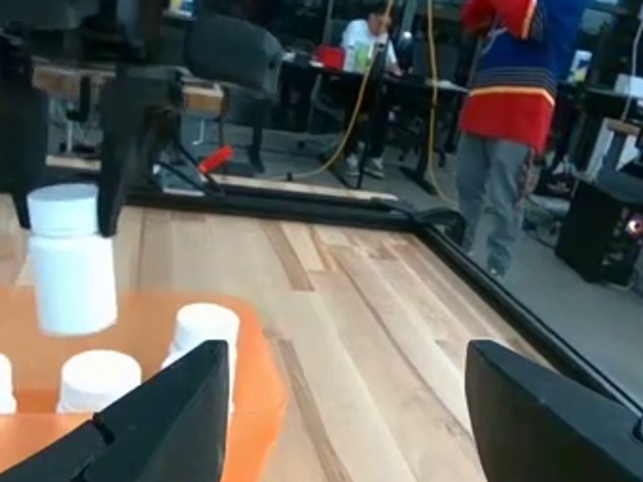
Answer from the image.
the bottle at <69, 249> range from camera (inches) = 11.7
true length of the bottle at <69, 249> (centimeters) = 7.5
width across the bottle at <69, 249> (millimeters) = 38
